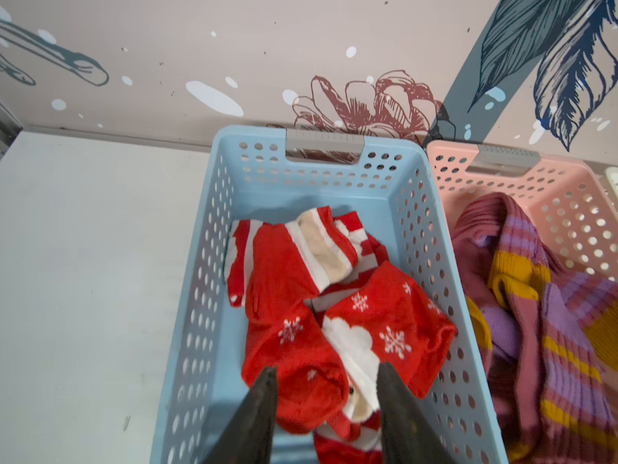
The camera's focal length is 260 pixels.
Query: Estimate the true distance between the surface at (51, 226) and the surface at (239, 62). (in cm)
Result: 25 cm.
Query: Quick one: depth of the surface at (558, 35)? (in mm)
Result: 251 mm.
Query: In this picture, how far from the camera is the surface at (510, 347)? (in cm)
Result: 23 cm.
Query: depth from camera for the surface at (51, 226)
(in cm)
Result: 28 cm.
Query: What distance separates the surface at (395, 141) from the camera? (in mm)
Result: 267 mm.
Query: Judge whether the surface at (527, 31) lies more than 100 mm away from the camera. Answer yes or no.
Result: Yes.
